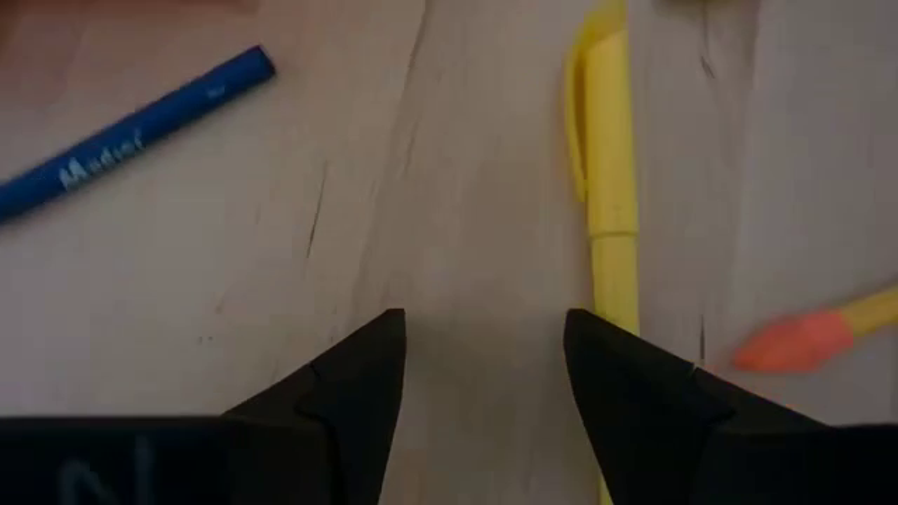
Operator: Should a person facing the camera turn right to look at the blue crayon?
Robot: Yes
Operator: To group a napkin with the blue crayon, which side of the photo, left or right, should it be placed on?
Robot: Left
